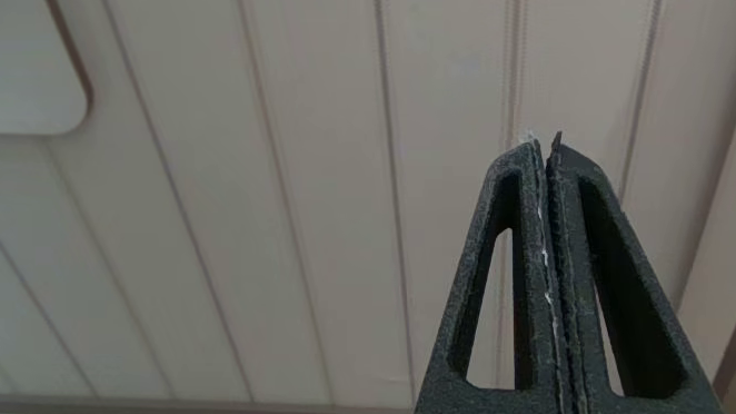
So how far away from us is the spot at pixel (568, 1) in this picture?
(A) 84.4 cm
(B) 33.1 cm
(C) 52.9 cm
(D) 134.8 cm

(C)

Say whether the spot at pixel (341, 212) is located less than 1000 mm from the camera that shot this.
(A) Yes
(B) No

(A)

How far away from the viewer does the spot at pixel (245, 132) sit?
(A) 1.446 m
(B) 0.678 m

(B)

